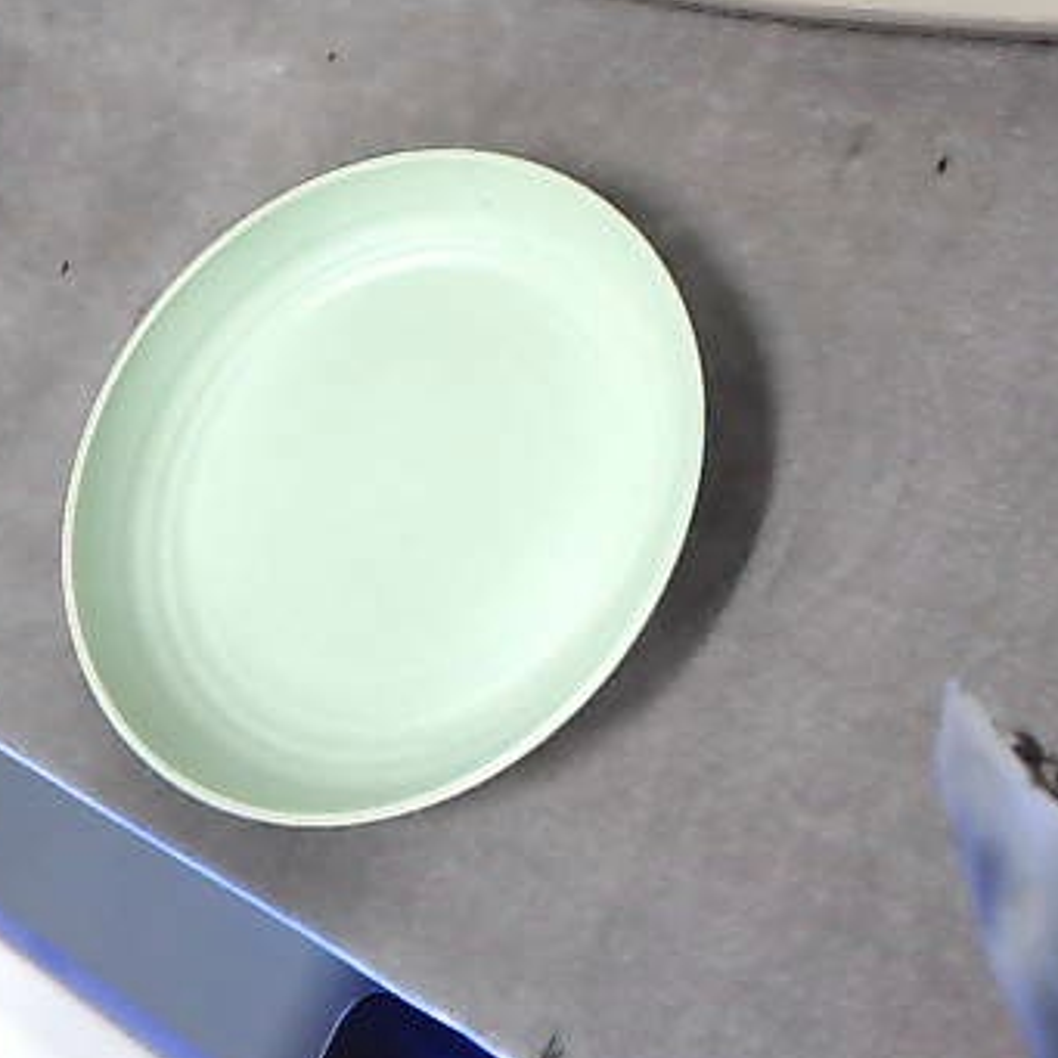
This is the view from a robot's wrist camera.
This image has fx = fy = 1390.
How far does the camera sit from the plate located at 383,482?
16.0 inches
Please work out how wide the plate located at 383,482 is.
7.7 inches
